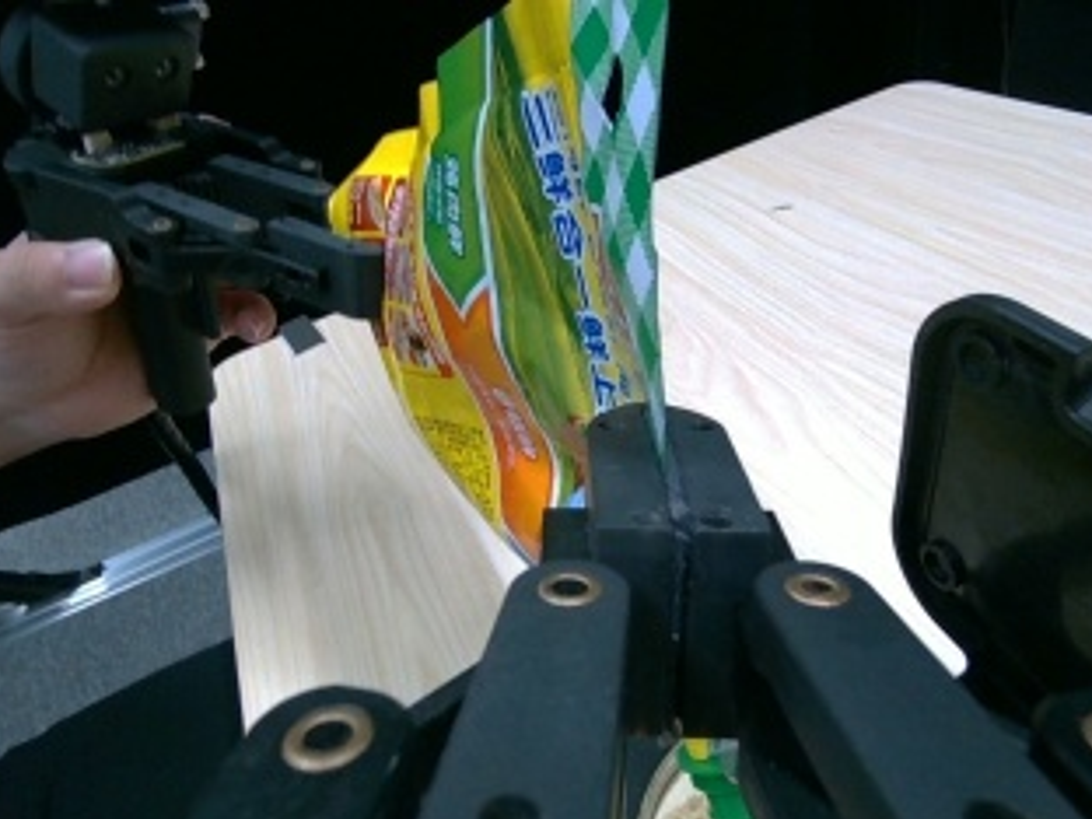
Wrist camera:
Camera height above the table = 23 cm
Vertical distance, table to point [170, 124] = 18 cm
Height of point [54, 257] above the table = 16 cm
